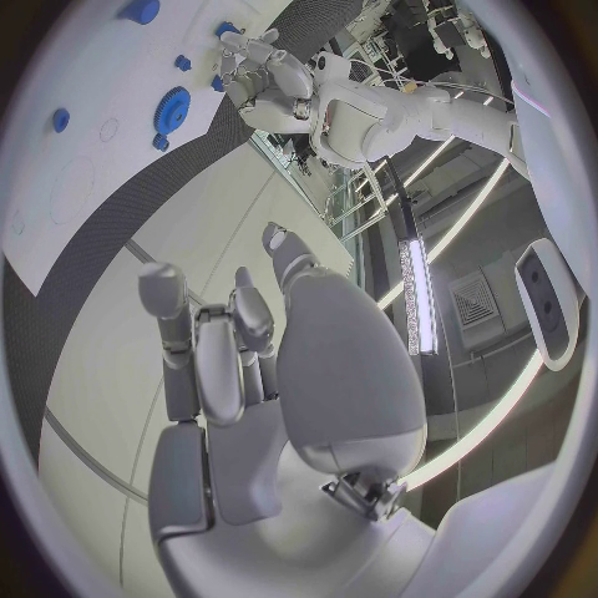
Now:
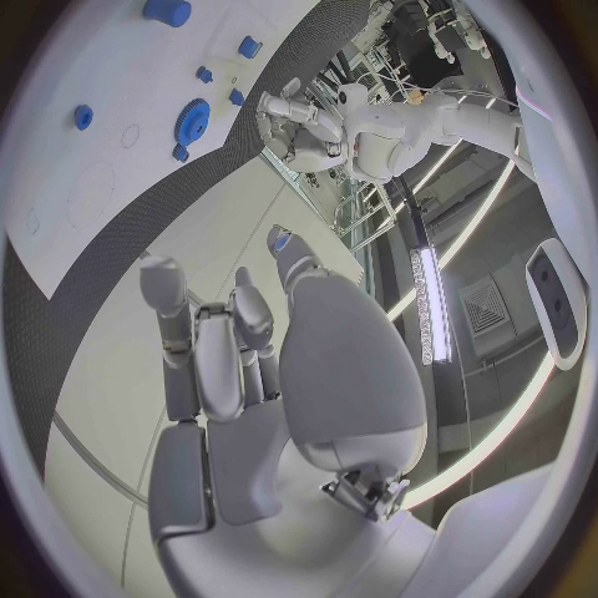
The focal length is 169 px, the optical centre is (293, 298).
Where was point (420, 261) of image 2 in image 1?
[409, 252]
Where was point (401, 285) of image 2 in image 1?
[391, 276]
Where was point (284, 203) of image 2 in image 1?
[274, 191]
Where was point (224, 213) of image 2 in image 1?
[213, 201]
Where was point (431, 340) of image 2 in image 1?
[418, 331]
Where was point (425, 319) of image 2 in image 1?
[412, 310]
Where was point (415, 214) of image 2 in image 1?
[405, 206]
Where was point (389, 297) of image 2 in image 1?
[379, 286]
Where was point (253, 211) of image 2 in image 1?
[242, 198]
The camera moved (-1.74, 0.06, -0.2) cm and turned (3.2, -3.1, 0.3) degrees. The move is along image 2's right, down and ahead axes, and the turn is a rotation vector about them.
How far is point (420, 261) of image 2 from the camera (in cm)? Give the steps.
Same point in image 1: (409, 252)
Lens distortion: too large to triangulate
Depth by eye ~ 53.5 cm
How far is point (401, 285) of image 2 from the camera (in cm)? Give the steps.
Same point in image 1: (391, 276)
Lens distortion: too large to triangulate
Depth by eye ~ 244.7 cm
